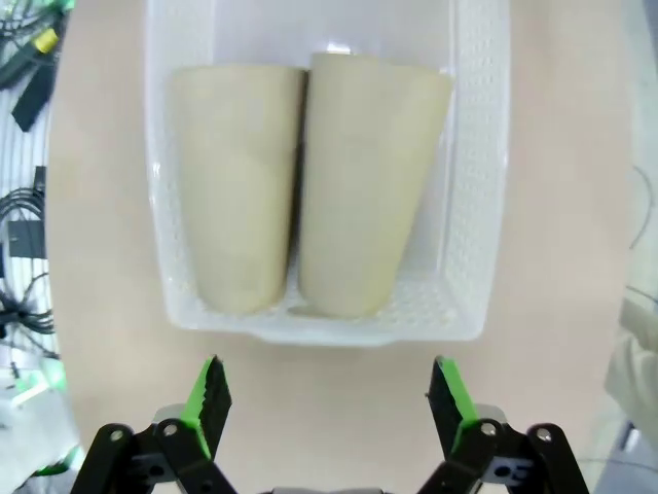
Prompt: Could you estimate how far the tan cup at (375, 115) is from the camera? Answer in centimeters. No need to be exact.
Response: Looks like 18 centimeters.

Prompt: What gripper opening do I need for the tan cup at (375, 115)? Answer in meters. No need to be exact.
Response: Something like 0.07 meters.

